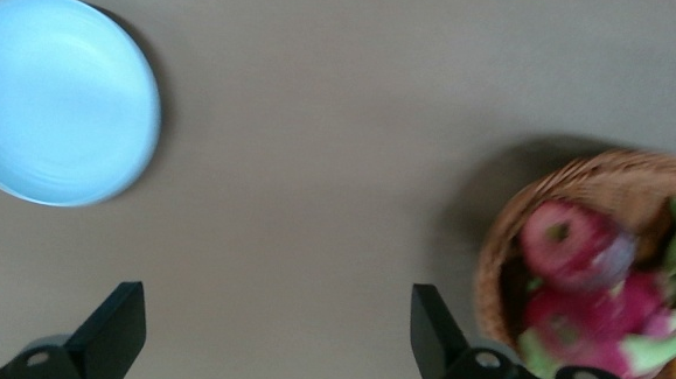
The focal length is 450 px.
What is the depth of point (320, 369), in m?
0.502
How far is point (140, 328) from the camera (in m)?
0.147
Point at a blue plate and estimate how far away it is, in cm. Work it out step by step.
Location: (49, 99)
Endpoints: (2, 188), (92, 8)
Apparent size = √((92 − 2)² + (188 − 8)²) = 201 px
True size ≈ 19.7 cm
Depth = focal length × true size ÷ apparent size = 450 × 19.7 ÷ 201 = 44.1 cm
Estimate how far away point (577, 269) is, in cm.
34.6
